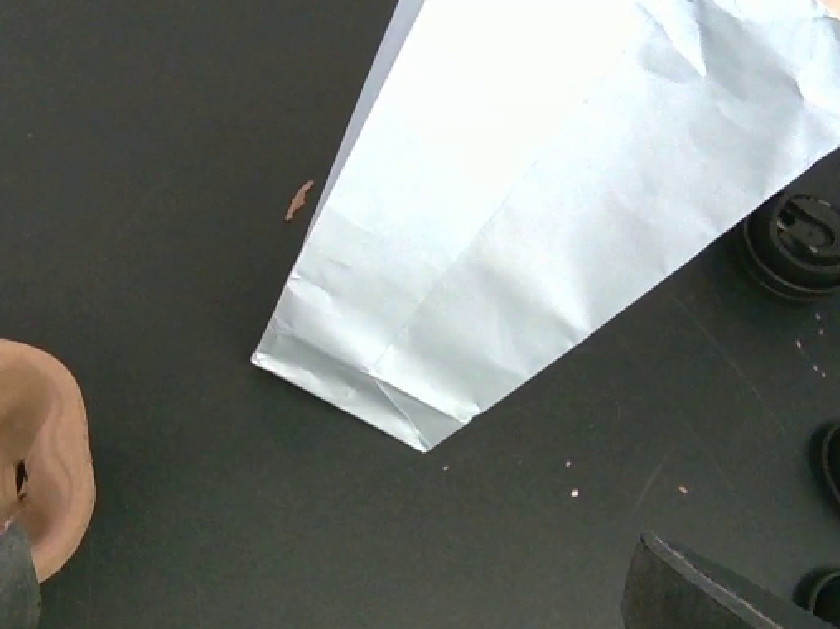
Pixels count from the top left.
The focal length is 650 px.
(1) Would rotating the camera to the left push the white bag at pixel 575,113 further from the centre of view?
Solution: yes
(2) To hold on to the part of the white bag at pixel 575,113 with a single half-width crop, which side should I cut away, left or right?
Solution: left
